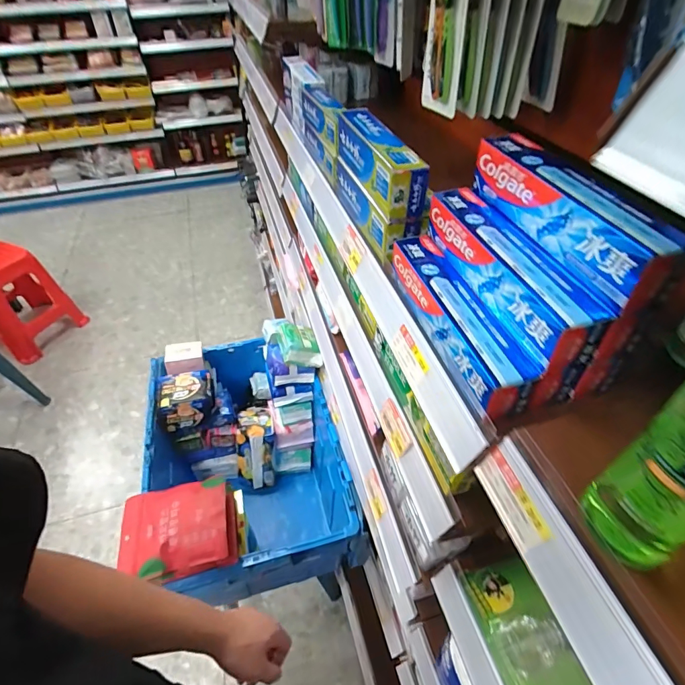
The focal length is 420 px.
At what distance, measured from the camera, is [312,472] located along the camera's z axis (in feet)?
3.944

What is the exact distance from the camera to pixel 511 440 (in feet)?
0.955

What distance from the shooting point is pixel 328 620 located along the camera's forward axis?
134.2 cm

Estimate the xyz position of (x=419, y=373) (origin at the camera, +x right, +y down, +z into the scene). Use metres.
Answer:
(0.073, 0.029, 0.402)

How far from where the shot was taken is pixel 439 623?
26.27 inches

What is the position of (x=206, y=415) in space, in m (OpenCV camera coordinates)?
(-0.333, 0.178, 1.031)

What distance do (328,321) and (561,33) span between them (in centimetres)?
59.4

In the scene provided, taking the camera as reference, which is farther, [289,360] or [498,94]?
[289,360]

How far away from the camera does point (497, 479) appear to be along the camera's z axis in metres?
0.295

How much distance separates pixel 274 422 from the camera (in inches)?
44.78

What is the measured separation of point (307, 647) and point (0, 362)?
1.773 metres

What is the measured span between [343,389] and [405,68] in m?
0.627

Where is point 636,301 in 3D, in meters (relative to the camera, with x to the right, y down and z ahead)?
(0.192, -0.027, 0.275)

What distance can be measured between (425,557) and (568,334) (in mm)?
386

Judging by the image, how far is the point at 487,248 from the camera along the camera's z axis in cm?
34.8

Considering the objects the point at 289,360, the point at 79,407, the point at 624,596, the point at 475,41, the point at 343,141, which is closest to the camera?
the point at 624,596

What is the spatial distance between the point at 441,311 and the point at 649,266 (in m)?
0.148

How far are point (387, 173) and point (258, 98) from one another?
230.0 cm

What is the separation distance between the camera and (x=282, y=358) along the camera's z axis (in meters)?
1.033

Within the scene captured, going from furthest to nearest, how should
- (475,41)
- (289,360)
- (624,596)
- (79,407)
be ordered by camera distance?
(79,407) > (289,360) > (475,41) > (624,596)

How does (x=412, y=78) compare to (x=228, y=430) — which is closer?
(x=412, y=78)

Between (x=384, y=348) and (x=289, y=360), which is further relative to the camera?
(x=289, y=360)

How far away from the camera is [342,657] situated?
4.189 ft
